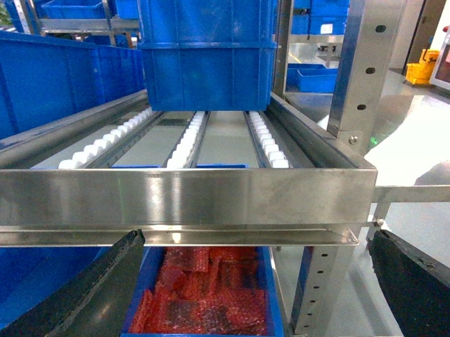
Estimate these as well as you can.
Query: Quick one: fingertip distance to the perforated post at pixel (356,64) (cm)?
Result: about 34.0 centimeters
